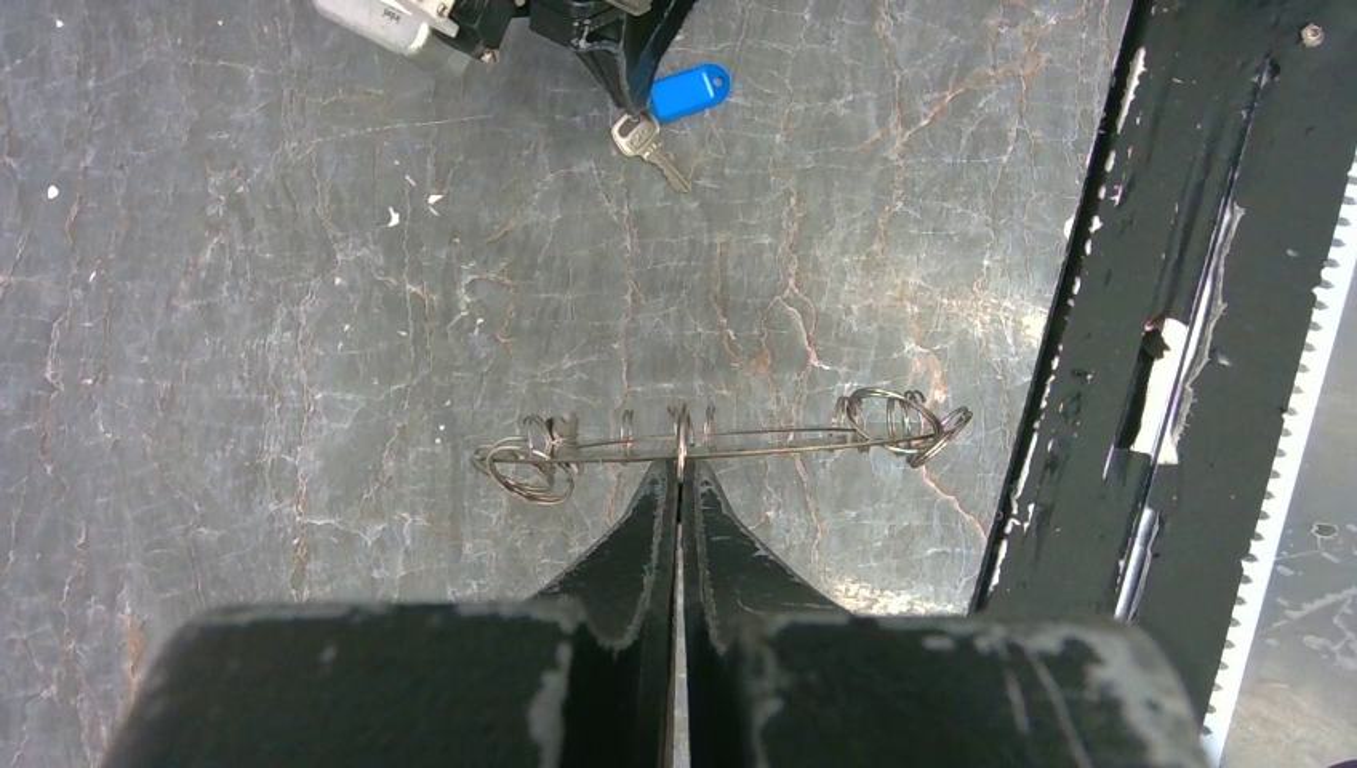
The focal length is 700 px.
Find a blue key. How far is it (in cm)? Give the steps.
Position in the image: (690, 92)
Opposite edges: (651, 104), (730, 78)
Span in pixels = √((730 - 651)² + (104 - 78)²) = 83 px
Actual span ≈ 4.2 cm
Distance = focal length · actual span / span in pixels = 700 · 4.2 / 83 = 35.4 cm
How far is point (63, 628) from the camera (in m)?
0.382
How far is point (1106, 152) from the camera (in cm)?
35.4
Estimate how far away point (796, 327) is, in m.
0.361
